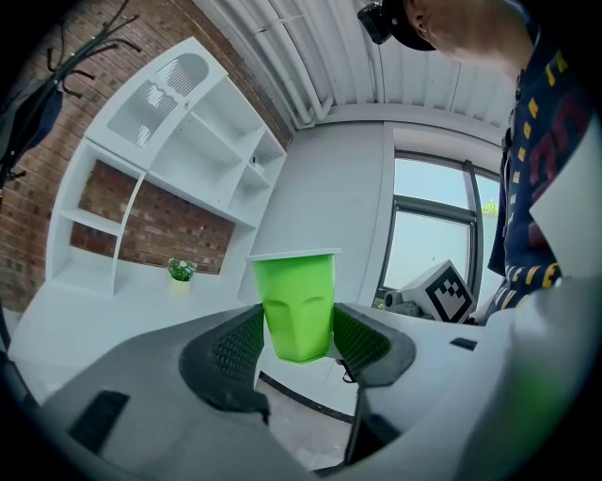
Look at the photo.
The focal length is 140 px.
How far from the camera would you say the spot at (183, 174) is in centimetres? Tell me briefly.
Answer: Depth: 64.9 cm.
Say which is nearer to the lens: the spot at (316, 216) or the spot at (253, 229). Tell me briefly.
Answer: The spot at (253, 229), by the look of it.
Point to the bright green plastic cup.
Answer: (298, 302)
